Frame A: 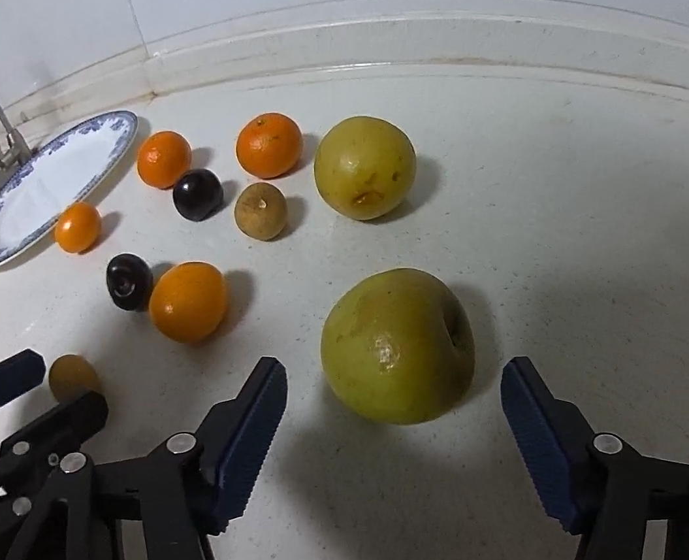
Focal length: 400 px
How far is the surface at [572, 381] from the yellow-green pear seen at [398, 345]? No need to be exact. 8 cm
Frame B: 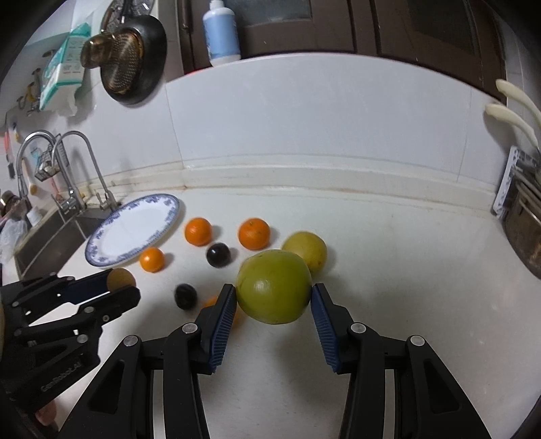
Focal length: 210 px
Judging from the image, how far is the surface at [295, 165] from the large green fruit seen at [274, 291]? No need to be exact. 31 cm
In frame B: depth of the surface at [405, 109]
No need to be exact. 25 cm
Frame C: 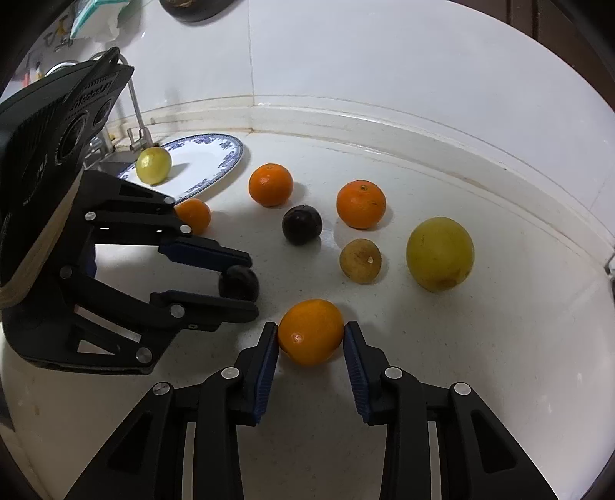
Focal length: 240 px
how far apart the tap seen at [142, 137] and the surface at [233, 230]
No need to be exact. 38 cm
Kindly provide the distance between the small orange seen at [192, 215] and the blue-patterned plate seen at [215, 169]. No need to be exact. 11 cm
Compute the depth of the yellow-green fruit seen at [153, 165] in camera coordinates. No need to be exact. 22 cm
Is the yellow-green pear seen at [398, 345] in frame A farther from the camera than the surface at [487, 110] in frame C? no
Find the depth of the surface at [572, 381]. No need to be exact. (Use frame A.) 13 cm
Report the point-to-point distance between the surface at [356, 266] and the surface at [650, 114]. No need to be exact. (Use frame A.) 26 cm
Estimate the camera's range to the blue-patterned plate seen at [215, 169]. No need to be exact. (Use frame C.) 25 cm
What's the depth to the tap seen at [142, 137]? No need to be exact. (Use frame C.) 33 cm
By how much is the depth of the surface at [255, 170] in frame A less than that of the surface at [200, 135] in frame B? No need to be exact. 14 cm
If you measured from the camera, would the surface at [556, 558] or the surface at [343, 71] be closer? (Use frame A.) the surface at [556, 558]
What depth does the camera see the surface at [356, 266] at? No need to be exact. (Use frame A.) 18 cm
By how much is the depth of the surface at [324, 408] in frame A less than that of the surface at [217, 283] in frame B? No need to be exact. 8 cm
